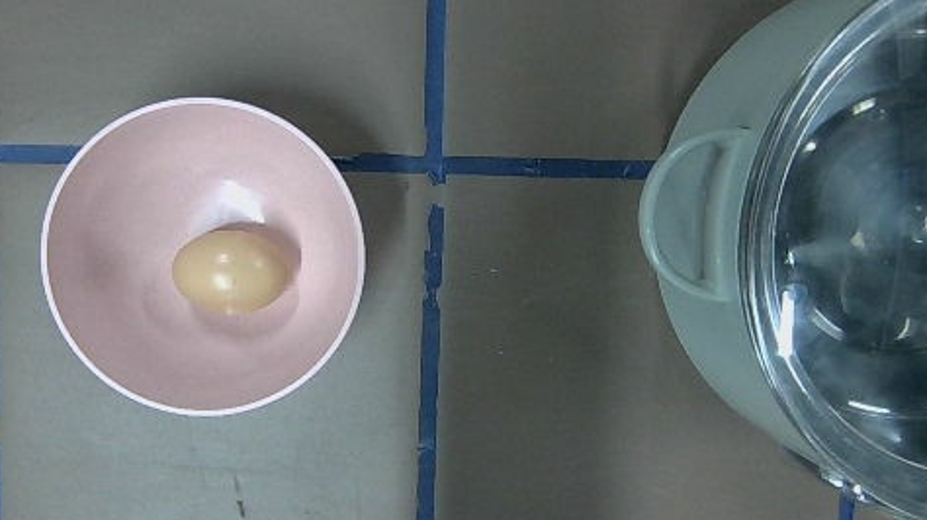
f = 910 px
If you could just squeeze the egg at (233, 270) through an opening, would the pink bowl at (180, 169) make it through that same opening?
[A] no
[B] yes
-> A
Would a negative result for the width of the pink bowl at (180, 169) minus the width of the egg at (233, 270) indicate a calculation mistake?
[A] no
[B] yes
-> B
